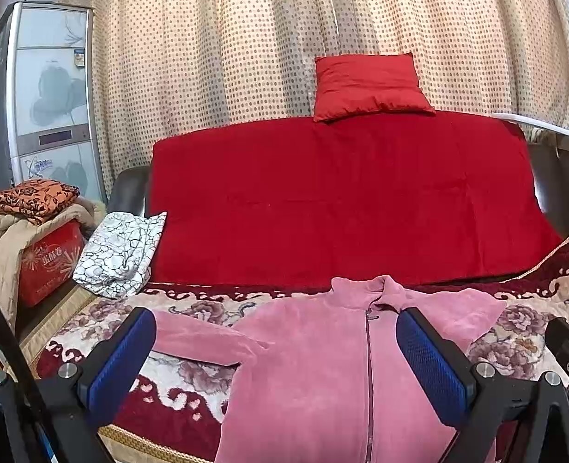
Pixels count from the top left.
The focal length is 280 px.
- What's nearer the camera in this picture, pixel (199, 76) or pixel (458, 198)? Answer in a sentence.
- Comparing how far pixel (199, 76) and pixel (458, 198) are from the camera, the nearer is pixel (458, 198).
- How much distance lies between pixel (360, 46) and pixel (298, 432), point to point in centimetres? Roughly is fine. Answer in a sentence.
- Measured point to point, pixel (360, 46) and pixel (298, 432) are 126 cm apart.
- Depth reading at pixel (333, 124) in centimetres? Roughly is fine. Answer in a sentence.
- From where the picture was taken, pixel (333, 124) is about 86 cm away.
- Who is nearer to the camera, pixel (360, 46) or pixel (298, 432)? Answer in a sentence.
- In the comparison between pixel (360, 46) and pixel (298, 432), the closer to the camera is pixel (298, 432).
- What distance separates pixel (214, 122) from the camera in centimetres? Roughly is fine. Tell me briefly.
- Judging by eye, pixel (214, 122) is 111 cm from the camera.
